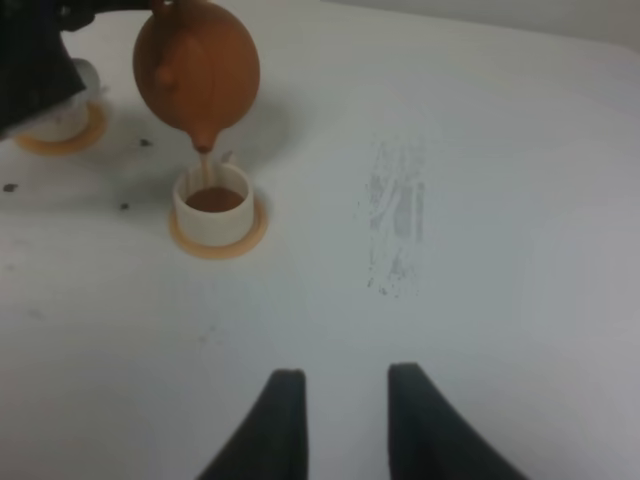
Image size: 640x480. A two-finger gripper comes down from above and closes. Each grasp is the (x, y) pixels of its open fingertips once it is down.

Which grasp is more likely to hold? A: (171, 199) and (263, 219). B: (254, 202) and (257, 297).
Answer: A

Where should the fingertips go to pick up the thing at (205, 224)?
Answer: [[161, 215], [266, 208]]

